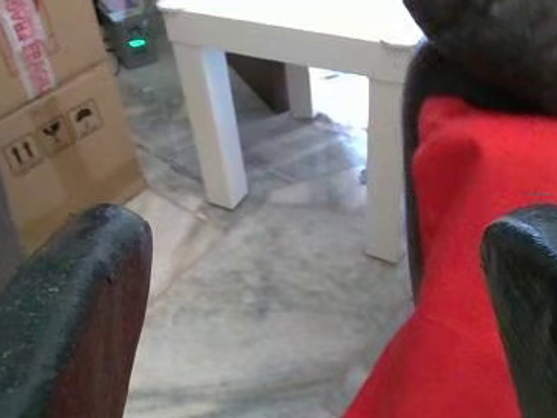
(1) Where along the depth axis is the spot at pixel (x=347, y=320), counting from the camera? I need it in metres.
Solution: Approx. 0.830 meters.
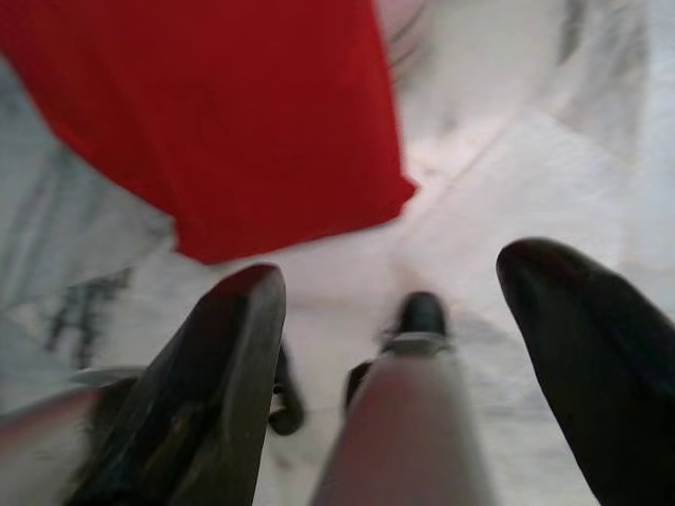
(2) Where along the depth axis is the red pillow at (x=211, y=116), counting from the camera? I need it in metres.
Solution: Approx. 0.389 meters.
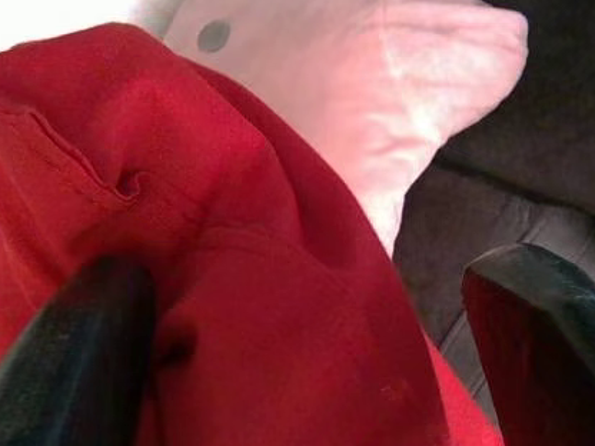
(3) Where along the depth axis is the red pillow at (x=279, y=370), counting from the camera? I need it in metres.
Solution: Approx. 0.084 meters.
